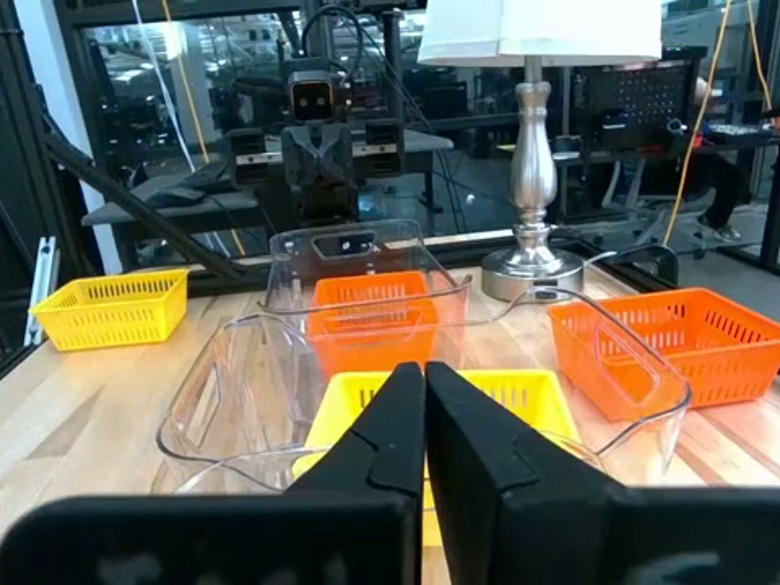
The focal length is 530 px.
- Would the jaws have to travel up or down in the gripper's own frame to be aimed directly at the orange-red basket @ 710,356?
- down
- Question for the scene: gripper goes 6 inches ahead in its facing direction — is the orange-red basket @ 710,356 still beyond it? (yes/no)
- yes
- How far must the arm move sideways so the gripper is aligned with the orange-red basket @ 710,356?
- 9.3 inches to the right
